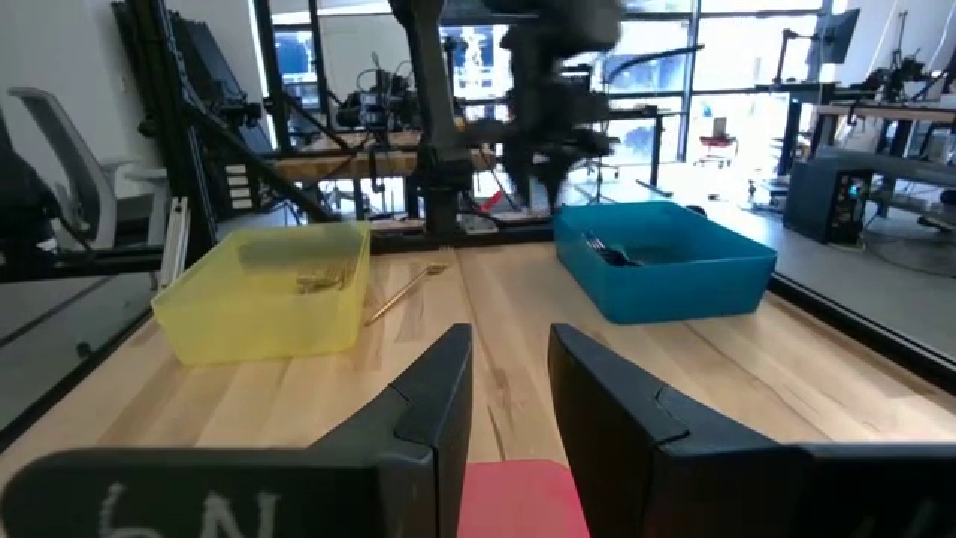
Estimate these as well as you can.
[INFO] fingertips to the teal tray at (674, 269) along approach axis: 0.354 metres
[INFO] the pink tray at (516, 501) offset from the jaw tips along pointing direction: 0.130 metres
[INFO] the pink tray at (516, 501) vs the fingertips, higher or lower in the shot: lower
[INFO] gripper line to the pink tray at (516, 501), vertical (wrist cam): down by 0.181 metres
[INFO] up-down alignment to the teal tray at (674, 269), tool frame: down by 0.115 metres
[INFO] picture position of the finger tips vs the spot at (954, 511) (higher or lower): higher
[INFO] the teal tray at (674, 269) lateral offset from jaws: right by 0.184 metres
